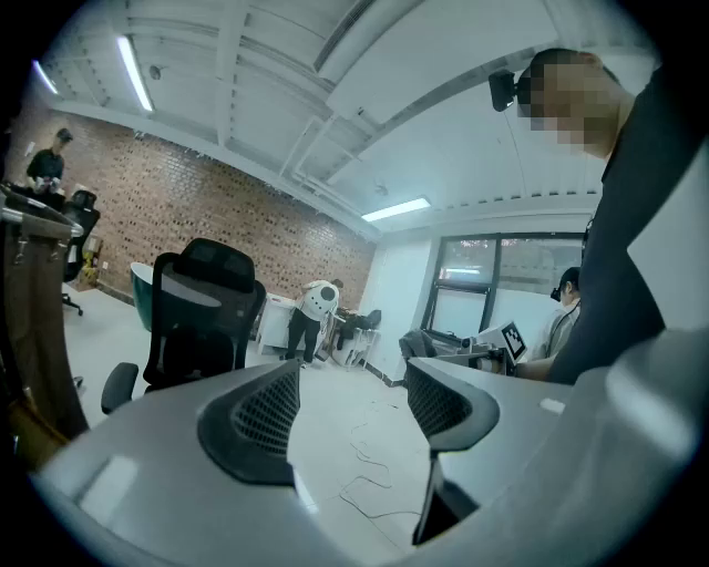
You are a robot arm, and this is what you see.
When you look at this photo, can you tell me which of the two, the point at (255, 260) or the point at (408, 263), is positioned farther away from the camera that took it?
the point at (408, 263)
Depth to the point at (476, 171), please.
1.48 metres
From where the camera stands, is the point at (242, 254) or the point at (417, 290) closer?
the point at (242, 254)
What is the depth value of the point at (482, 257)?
2.16 metres
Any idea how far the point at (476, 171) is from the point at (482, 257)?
1.25 metres
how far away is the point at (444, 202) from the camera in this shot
2.26 metres
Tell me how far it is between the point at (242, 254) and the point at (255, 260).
1.94 metres
